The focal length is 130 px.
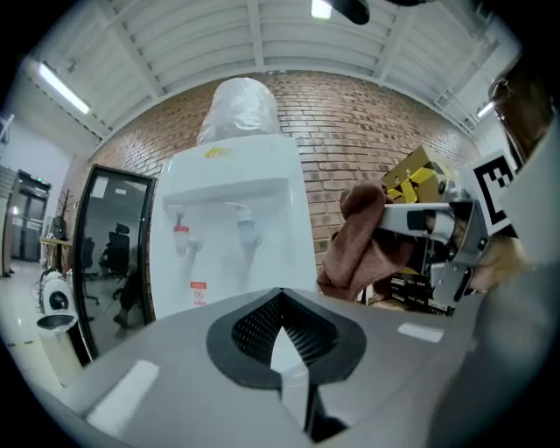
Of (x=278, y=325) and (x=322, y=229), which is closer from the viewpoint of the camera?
(x=278, y=325)

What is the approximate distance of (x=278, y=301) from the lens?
95 millimetres

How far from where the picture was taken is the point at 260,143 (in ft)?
0.724

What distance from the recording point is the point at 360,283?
0.394ft

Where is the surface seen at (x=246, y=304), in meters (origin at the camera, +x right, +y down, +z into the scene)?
(-0.021, 0.053, 0.077)

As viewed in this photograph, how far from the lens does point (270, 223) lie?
0.737ft

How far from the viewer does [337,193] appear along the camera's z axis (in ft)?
2.121

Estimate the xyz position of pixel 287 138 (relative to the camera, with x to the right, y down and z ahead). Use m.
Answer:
(0.016, -0.162, 0.227)

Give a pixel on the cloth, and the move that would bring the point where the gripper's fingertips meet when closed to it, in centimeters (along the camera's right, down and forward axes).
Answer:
(359, 248), offset (7.9, -2.6, 1.9)

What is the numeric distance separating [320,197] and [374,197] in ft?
1.786

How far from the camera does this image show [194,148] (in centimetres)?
22.4

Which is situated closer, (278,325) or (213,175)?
(278,325)

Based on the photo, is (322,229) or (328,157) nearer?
(322,229)

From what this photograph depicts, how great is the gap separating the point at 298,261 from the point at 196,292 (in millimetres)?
192

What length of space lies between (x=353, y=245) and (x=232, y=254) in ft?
0.603

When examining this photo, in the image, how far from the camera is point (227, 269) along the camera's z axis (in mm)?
210

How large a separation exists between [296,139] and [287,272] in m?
0.787

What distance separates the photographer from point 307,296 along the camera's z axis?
91 millimetres
